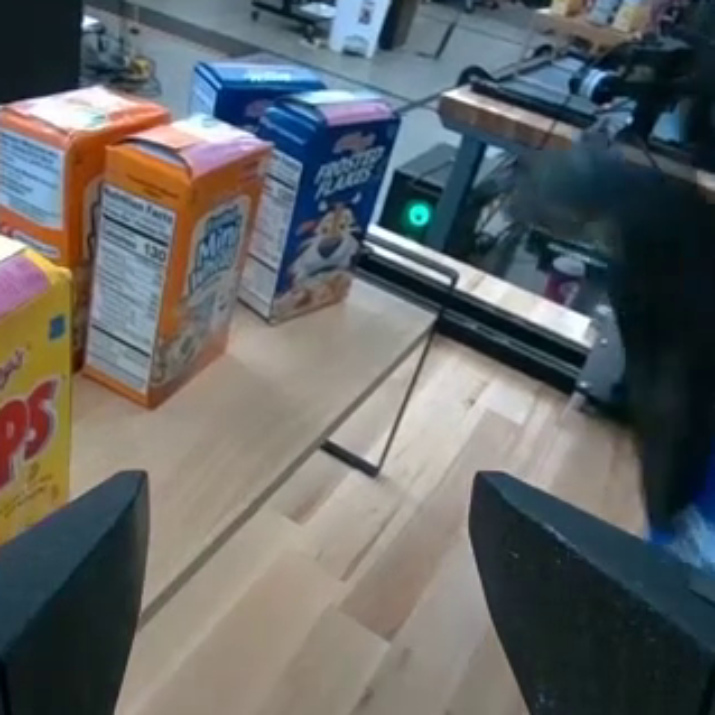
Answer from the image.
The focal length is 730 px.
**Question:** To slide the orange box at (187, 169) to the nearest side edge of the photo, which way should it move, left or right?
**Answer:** left

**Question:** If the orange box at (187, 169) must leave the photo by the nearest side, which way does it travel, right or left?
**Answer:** left

